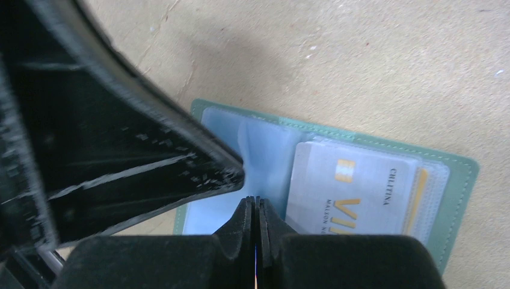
How far is the blue-green soft card holder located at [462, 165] from me, looking through this camera? Reply in plain English.
Answer:
Roughly 129 millimeters from the viewpoint.
how much left or right till im lined up with the blue-green soft card holder
Reply in plain English.
Answer:
Roughly 104 millimeters to the right.
To center the gripper on the white VIP credit card, go left or right? Reply in plain English.
Answer:
Right, no doubt.
